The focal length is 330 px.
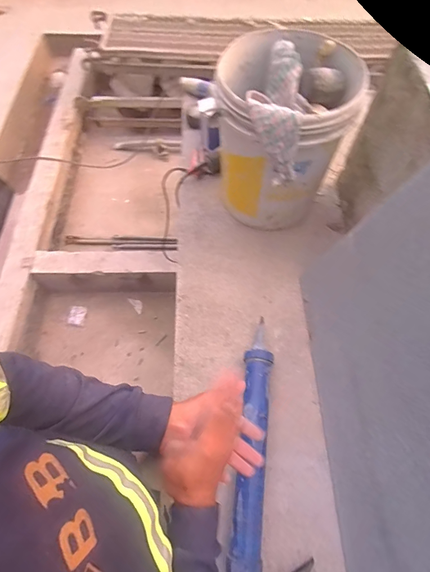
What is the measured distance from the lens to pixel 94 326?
158.3cm

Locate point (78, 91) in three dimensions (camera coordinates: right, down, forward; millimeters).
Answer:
(-837, -1193, 2054)

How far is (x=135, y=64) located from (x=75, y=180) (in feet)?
2.574

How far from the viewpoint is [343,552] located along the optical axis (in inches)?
22.97

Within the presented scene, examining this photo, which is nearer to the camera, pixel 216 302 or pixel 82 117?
pixel 216 302

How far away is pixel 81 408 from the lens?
0.370m

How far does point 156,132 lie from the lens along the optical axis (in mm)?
2143

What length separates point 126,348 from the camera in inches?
59.97

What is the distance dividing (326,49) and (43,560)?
3.008ft

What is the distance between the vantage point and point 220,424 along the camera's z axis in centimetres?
40.5

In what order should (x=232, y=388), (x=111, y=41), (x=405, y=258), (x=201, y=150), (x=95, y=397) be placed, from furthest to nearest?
(x=111, y=41), (x=201, y=150), (x=405, y=258), (x=232, y=388), (x=95, y=397)

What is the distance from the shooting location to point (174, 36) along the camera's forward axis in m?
2.023

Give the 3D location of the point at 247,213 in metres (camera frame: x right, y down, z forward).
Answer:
(0.084, -0.189, 0.873)

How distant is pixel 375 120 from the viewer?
0.763 meters

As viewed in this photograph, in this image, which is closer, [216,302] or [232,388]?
[232,388]

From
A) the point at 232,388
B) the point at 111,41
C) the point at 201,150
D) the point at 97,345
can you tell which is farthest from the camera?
the point at 111,41

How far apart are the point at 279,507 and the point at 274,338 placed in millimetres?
326

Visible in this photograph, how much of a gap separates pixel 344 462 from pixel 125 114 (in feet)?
7.302

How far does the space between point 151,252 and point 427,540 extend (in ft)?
4.275

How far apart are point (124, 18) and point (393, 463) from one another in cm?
253.4

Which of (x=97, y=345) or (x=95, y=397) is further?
(x=97, y=345)

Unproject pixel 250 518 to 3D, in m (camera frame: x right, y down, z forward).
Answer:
(0.060, 0.397, 0.569)

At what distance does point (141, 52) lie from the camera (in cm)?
198.2
